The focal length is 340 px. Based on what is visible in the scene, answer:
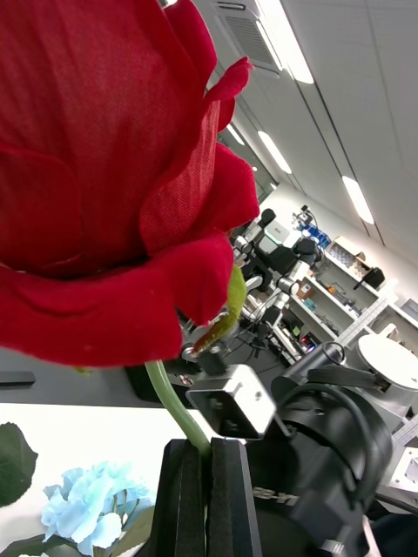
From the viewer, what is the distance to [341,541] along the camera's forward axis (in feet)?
0.59

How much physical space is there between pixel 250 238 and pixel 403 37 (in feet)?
6.17

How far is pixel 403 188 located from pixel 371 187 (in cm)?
65.8

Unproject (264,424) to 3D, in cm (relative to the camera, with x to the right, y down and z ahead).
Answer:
(3.5, 8.9, 20.8)

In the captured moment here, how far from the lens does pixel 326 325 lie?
5.83 metres

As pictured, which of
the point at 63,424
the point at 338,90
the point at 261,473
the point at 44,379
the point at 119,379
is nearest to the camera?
the point at 261,473

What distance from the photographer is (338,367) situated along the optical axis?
307mm

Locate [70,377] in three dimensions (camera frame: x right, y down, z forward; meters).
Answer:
(-0.739, 0.537, 1.845)

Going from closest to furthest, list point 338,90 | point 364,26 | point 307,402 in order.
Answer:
point 307,402 < point 364,26 < point 338,90

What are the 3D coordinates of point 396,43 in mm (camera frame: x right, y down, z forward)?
(1439, -1794, 2565)

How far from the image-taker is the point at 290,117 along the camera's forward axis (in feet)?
16.18

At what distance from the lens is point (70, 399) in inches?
67.45

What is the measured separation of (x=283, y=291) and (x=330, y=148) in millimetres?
3480

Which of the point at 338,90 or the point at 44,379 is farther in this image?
the point at 338,90

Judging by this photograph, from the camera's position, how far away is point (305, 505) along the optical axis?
188mm

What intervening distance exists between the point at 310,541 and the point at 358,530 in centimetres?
4.1

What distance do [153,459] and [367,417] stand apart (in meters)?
0.48

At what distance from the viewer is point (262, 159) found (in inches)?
262.01

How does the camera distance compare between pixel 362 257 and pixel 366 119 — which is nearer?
pixel 366 119

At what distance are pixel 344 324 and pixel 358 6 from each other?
4391 mm

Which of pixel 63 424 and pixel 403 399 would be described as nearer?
pixel 403 399

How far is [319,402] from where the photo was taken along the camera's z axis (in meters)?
0.27

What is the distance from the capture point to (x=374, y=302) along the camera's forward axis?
5608mm
